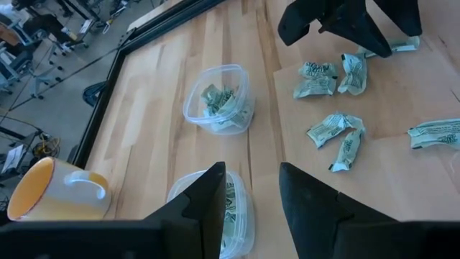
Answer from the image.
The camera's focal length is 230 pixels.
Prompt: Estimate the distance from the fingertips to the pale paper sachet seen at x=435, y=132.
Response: 183 millimeters

